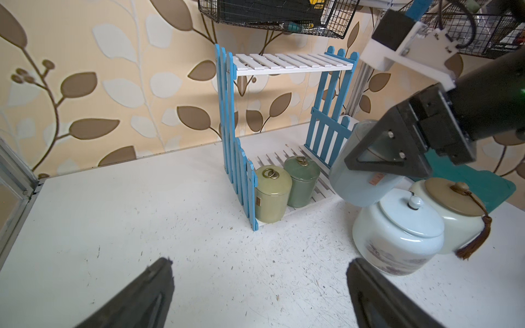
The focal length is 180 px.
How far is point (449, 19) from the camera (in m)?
0.480
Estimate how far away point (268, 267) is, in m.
0.336
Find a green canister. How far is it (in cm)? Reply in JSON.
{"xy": [301, 181], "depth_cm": 37.5}
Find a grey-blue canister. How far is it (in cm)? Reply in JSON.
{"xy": [361, 187], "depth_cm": 24.3}
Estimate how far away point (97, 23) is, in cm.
38.8
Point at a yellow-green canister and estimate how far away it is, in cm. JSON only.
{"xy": [273, 196], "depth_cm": 33.7}
